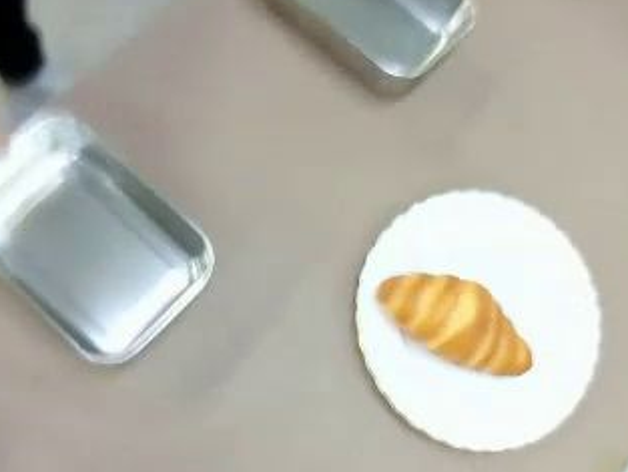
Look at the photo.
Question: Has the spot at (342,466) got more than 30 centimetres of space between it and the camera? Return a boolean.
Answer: True

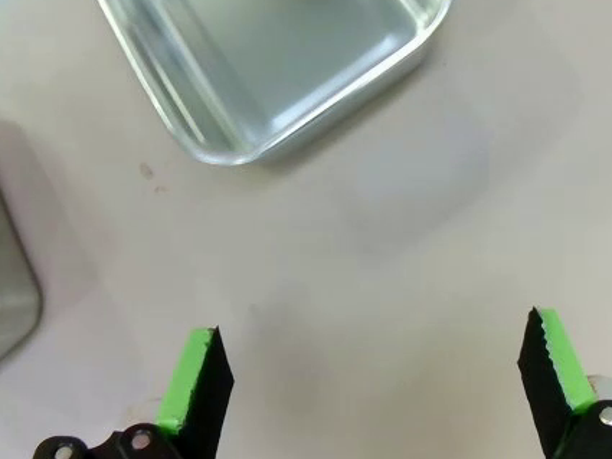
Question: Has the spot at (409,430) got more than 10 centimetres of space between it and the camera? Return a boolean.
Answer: True

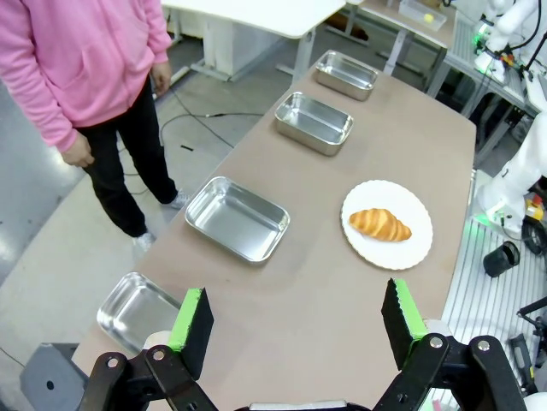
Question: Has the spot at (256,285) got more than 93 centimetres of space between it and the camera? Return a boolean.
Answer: False

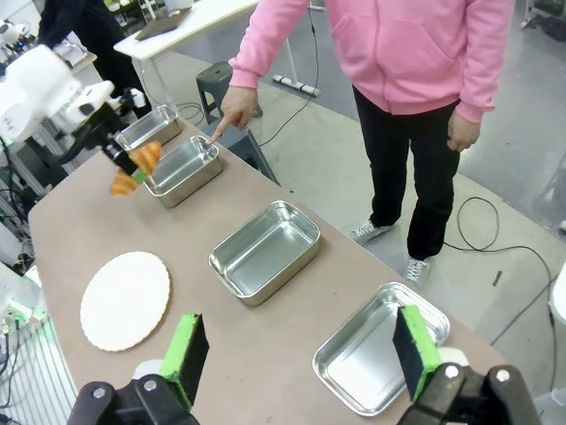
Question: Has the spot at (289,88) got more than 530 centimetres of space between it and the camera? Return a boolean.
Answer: False

